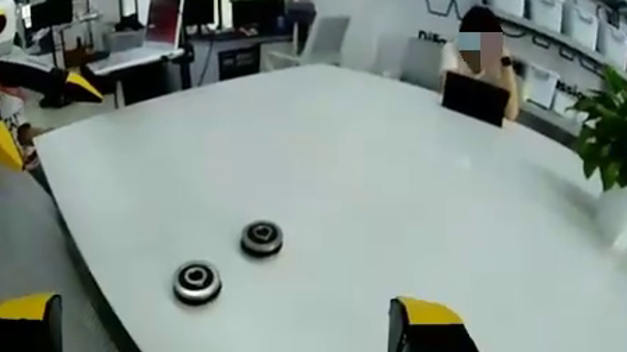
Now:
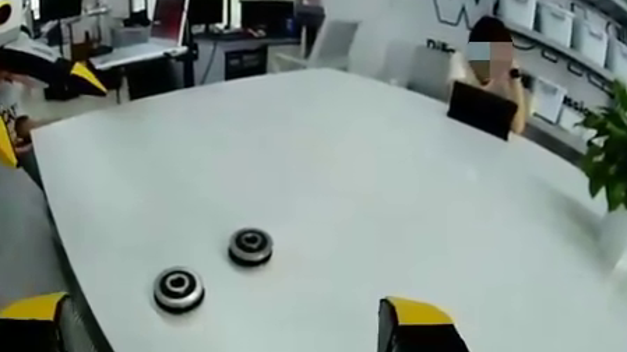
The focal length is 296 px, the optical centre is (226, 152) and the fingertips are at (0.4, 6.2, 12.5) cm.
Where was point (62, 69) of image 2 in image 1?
[57, 78]
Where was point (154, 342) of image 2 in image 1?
[176, 335]
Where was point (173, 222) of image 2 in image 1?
[185, 219]
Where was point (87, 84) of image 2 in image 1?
[83, 91]
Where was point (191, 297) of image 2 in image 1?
[209, 290]
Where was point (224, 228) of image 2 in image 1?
[234, 222]
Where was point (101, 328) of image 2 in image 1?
[123, 326]
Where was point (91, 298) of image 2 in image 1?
[110, 296]
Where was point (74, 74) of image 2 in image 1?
[70, 82]
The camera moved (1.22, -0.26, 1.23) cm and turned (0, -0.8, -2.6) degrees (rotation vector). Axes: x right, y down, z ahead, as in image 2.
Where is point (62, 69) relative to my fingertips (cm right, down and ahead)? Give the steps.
In image 1: (57, 78)
Lens distortion: too large to triangulate
Depth by eye ~ 26.2 cm
Right of the camera ~ -16.9 cm
Down from the camera ~ -8.6 cm
Offset = (right, down, depth) - fingertips = (-16.9, -8.6, 26.2) - (0.4, 6.2, 12.5) = (-17.3, -14.8, 13.7) cm
Would the fingertips close on that exact spot? no
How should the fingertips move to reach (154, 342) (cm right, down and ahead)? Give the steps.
In image 1: (176, 335)
Lens distortion: too large to triangulate
Depth by eye ~ 19.1 cm
Right of the camera ~ -5.6 cm
Down from the camera ~ 14.8 cm
Offset = (right, down, depth) - fingertips = (-5.6, 14.8, 19.1) - (0.4, 6.2, 12.5) = (-6.0, 8.6, 6.6) cm
Would the fingertips close on that exact spot? no
